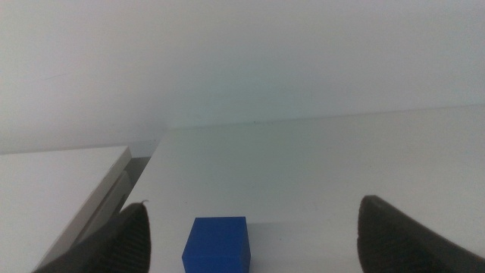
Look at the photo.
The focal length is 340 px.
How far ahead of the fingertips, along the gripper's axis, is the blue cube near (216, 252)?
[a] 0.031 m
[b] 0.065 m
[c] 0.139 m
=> [c] 0.139 m
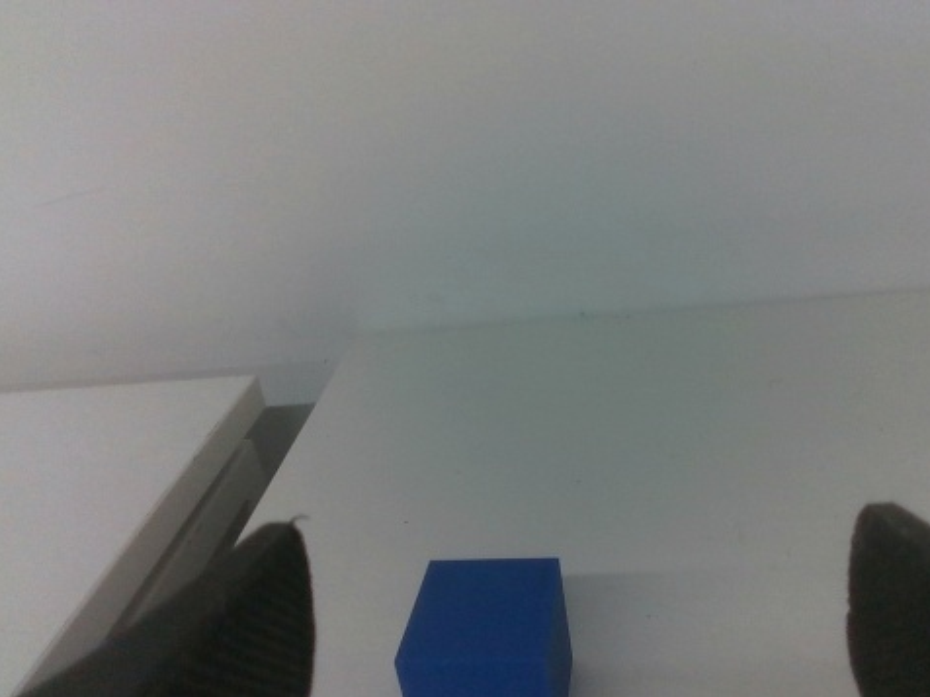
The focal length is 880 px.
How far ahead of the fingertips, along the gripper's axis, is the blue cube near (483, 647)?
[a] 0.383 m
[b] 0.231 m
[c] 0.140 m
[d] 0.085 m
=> [c] 0.140 m
